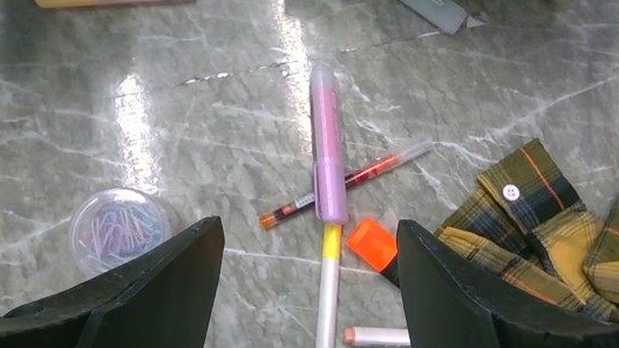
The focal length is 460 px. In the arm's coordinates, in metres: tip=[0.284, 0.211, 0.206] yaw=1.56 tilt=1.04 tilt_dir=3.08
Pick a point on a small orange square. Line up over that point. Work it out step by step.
Small orange square: at (372, 241)
Spot straight below the gripper: (295, 239)
Error right in the picture ≈ 0.055 m
Error up in the picture ≈ -0.001 m
Picture right, in the arm's axes = (cos(yaw), sin(yaw)) = (cos(1.56), sin(1.56)) = (0.011, 1.000)
Picture up, in the arm's axes = (-sin(yaw), cos(yaw)) = (-1.000, 0.011)
Move = error right × picture right + error up × picture up = 0.055 × (0.011, 1.000) + (-0.001) × (-1.000, 0.011) = (0.002, 0.055) m
New position = tip + move = (0.284, 0.211) + (0.002, 0.055) = (0.286, 0.266) m
Length of the move = √(0.002² + 0.055²) = 0.055 m
Lined up already (within 0.02 m)? 0.055 ≥ 0.02, so no
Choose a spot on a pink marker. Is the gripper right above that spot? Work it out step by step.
Pink marker: at (328, 145)
Spot straight below the gripper: (295, 239)
Error right in the picture ≈ 0.022 m
Error up in the picture ≈ 0.065 m
Picture right, in the arm's axes = (cos(yaw), sin(yaw)) = (cos(1.56), sin(1.56)) = (0.011, 1.000)
Picture up, in the arm's axes = (-sin(yaw), cos(yaw)) = (-1.000, 0.011)
Move = error right × picture right + error up × picture up = 0.022 × (0.011, 1.000) + 0.065 × (-1.000, 0.011) = (-0.065, 0.023) m
New position = tip + move = (0.284, 0.211) + (-0.065, 0.023) = (0.219, 0.234) m
Length of the move = √((-0.065)² + 0.023²) = 0.069 m
Lined up (within 0.02 m)? 0.069 ≥ 0.02, so no
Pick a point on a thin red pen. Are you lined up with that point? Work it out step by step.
Thin red pen: at (390, 164)
Spot straight below the gripper: (295, 239)
Error right in the picture ≈ 0.071 m
Error up in the picture ≈ 0.057 m
Picture right, in the arm's axes = (cos(yaw), sin(yaw)) = (cos(1.56), sin(1.56)) = (0.011, 1.000)
Picture up, in the arm's axes = (-sin(yaw), cos(yaw)) = (-1.000, 0.011)
Move = error right × picture right + error up × picture up = 0.071 × (0.011, 1.000) + 0.057 × (-1.000, 0.011) = (-0.056, 0.072) m
New position = tip + move = (0.284, 0.211) + (-0.056, 0.072) = (0.228, 0.283) m
Length of the move = √((-0.056)² + 0.072²) = 0.091 m
Lined up (within 0.02 m)? 0.091 ≥ 0.02, so no
